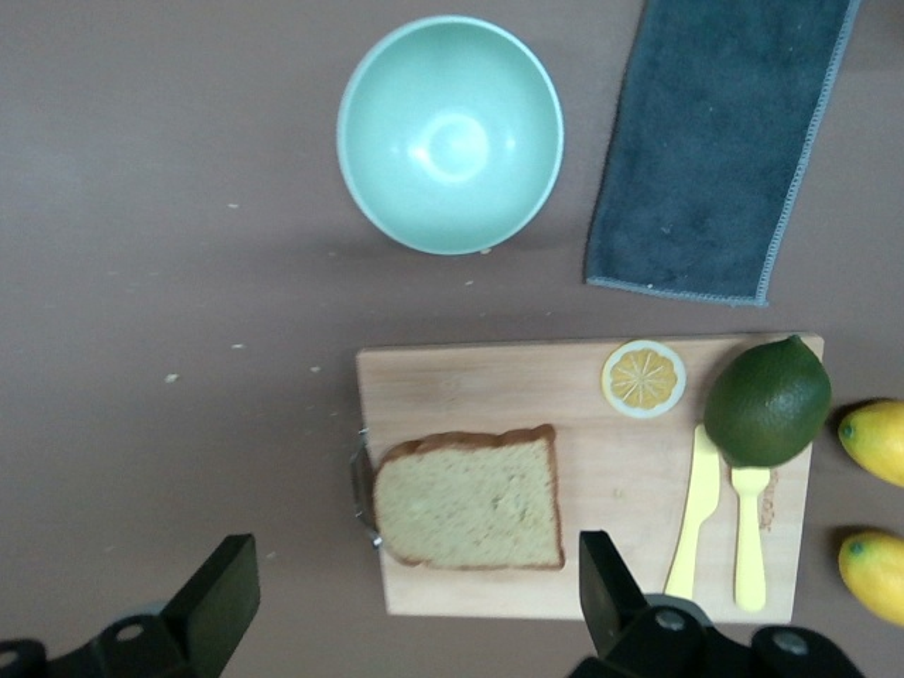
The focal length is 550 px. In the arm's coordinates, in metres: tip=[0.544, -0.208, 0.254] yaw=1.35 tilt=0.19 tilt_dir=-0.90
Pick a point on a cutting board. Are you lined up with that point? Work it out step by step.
Cutting board: at (623, 465)
Where the gripper would land: (479, 330)
Offset right in the image: about 0.110 m
Offset up in the image: about -0.100 m
Image right, in the arm's axes = (cos(yaw), sin(yaw)) = (cos(1.35), sin(1.35)) = (0.219, 0.976)
Image up, in the arm's axes = (-sin(yaw), cos(yaw)) = (-0.976, 0.219)
Move = offset right * image right + offset up * image up = 0.110 * (0.219, 0.976) + (-0.100) * (-0.976, 0.219) = (0.122, 0.085) m
New position = tip + move = (0.544, -0.208) + (0.122, 0.085) = (0.666, -0.123) m
Distance to move = sqrt(0.122^2 + 0.085^2) = 0.149 m
Lined up (within 0.02 m)? 0.149 >= 0.02, so no
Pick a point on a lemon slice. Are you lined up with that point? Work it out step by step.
Lemon slice: at (644, 377)
Where the gripper would land: (479, 330)
Offset right in the image: about 0.119 m
Offset up in the image: about -0.030 m
Image right, in the arm's axes = (cos(yaw), sin(yaw)) = (cos(1.35), sin(1.35)) = (0.219, 0.976)
Image up, in the arm's axes = (-sin(yaw), cos(yaw)) = (-0.976, 0.219)
Move = offset right * image right + offset up * image up = 0.119 * (0.219, 0.976) + (-0.030) * (-0.976, 0.219) = (0.055, 0.110) m
New position = tip + move = (0.544, -0.208) + (0.055, 0.110) = (0.599, -0.098) m
Distance to move = sqrt(0.055^2 + 0.110^2) = 0.123 m
Lined up (within 0.02 m)? 0.123 >= 0.02, so no
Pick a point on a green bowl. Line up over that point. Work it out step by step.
Green bowl: at (449, 130)
Where the gripper would land: (479, 330)
Offset right in the image: about -0.018 m
Offset up in the image: about 0.140 m
Image right, in the arm's axes = (cos(yaw), sin(yaw)) = (cos(1.35), sin(1.35)) = (0.219, 0.976)
Image up, in the arm's axes = (-sin(yaw), cos(yaw)) = (-0.976, 0.219)
Move = offset right * image right + offset up * image up = -0.018 * (0.219, 0.976) + 0.140 * (-0.976, 0.219) = (-0.141, 0.013) m
New position = tip + move = (0.544, -0.208) + (-0.141, 0.013) = (0.403, -0.195) m
Distance to move = sqrt((-0.141)^2 + 0.013^2) = 0.142 m
Already lined up (within 0.02 m)? 0.142 >= 0.02, so no
